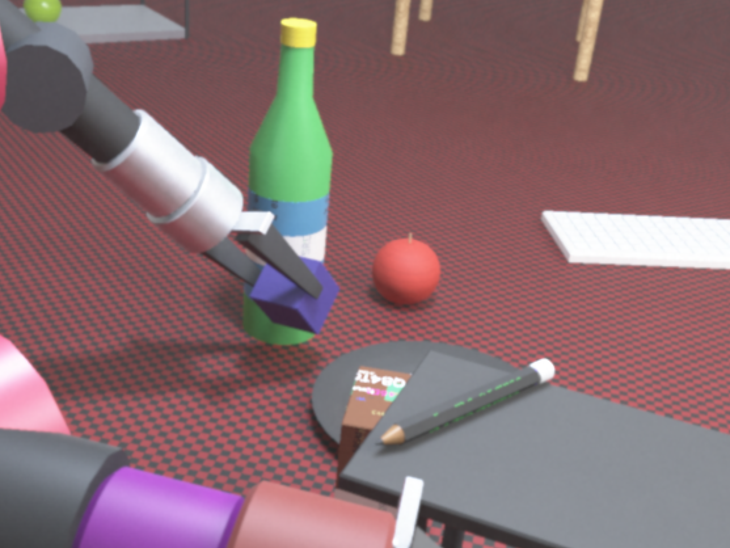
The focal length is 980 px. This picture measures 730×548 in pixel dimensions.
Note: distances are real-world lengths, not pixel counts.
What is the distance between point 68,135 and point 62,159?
0.669 meters

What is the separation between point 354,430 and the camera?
626 millimetres

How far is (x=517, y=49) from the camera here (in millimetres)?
2212

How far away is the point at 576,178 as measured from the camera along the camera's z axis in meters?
1.472

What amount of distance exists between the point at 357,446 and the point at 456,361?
198 mm

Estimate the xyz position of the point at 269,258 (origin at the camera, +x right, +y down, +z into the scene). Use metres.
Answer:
(-0.078, -0.012, 0.802)

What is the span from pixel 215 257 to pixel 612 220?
0.629 meters

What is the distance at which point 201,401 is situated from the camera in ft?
2.807

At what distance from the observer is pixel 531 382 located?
0.432 m

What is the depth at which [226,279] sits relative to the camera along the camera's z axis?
42.12 inches

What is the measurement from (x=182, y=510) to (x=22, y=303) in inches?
29.77

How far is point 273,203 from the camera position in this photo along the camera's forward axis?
2.930 feet

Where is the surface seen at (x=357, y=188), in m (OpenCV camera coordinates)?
(-0.011, -0.118, 1.354)

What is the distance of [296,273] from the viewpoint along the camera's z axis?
2.725 ft
